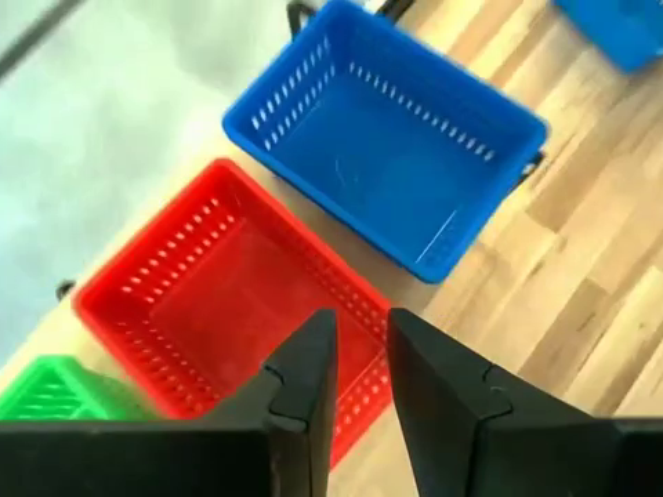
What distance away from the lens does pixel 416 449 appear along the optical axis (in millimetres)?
84

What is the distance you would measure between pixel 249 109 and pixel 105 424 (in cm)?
25.6

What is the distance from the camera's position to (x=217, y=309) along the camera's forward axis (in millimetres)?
292

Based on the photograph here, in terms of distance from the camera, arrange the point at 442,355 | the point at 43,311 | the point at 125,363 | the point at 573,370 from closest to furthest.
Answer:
the point at 442,355 < the point at 125,363 < the point at 573,370 < the point at 43,311

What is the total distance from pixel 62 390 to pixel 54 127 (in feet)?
4.87

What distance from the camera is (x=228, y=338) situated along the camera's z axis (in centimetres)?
28.7

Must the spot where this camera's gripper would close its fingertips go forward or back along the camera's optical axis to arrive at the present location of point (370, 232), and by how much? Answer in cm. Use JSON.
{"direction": "forward", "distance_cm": 13.2}

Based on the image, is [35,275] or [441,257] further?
[35,275]

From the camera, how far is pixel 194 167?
324 millimetres

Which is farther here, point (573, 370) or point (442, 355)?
point (573, 370)

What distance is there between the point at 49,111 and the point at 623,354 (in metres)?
1.68

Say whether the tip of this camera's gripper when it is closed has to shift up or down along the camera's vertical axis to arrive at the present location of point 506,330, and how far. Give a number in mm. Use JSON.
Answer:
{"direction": "down", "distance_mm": 59}

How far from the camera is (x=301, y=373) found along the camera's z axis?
0.07 meters

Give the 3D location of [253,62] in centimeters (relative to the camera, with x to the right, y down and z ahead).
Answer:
(-25.4, -60.5, 145.4)

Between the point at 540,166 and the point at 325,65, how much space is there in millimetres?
277

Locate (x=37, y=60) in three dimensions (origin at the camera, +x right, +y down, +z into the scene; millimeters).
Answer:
(-995, -639, 1498)

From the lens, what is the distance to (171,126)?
141.7cm

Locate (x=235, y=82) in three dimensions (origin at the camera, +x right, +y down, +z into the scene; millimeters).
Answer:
(-310, -537, 1441)

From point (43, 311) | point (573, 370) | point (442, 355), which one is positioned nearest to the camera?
point (442, 355)

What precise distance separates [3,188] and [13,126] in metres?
0.21

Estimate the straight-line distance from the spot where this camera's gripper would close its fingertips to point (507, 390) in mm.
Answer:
47

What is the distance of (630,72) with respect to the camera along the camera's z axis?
1.589 feet

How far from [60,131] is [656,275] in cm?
161.1

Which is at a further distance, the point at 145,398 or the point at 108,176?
the point at 108,176

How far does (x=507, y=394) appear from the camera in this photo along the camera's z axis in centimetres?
6.5

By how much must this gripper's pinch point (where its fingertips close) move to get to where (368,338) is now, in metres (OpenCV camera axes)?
(0.014, 0.038, 0.175)

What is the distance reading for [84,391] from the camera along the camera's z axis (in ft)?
0.73
